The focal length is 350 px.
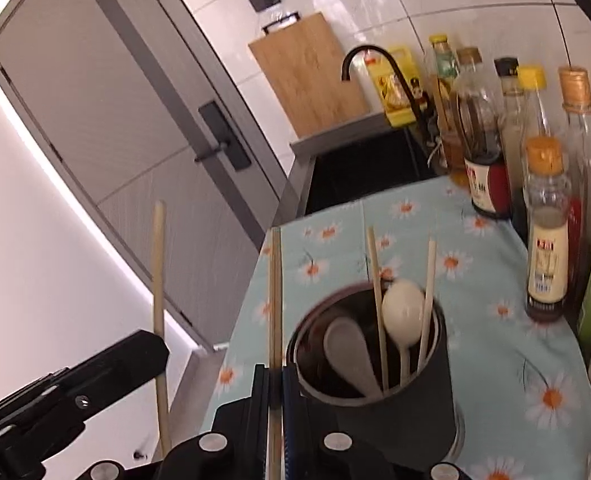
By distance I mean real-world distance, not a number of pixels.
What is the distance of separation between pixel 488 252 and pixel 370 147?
2.238ft

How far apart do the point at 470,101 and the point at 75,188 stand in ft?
5.18

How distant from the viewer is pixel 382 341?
251mm

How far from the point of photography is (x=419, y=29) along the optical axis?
84.0 cm

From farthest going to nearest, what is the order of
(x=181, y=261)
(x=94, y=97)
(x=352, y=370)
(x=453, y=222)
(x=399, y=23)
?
(x=181, y=261), (x=94, y=97), (x=399, y=23), (x=453, y=222), (x=352, y=370)

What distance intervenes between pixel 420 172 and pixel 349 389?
36.66 inches

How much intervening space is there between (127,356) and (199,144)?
121.9 centimetres

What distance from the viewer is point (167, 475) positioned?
0.190 feet

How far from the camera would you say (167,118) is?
1.18 m

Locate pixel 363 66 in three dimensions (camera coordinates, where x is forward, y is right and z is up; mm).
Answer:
(972, 214, 545)

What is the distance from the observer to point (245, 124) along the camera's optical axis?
116.0 cm

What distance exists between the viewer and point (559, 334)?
0.940ft

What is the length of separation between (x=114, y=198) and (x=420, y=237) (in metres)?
1.34

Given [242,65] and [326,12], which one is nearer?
[326,12]

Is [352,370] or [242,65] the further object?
[242,65]

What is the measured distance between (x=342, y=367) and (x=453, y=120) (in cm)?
47.0

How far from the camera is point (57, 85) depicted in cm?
109.2

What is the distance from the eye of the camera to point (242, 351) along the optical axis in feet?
1.62

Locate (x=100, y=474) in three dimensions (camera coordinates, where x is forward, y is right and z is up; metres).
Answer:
(0.054, -0.043, -0.050)

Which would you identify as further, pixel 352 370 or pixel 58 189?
pixel 58 189

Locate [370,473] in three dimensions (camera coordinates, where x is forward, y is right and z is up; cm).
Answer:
(6.4, 1.8, -5.1)

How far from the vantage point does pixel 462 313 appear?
1.238 ft

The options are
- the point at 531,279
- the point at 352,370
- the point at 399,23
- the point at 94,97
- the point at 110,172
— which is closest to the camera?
the point at 352,370
